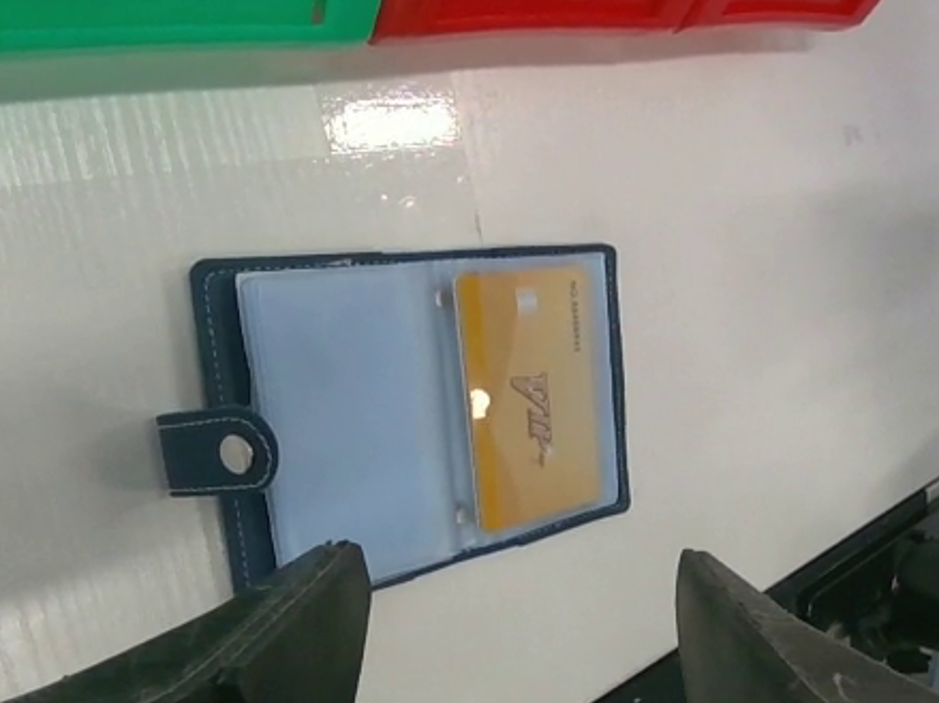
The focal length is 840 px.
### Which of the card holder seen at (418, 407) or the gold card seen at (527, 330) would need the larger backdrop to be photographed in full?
the card holder

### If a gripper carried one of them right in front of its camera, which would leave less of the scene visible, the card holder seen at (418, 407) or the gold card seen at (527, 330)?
the card holder

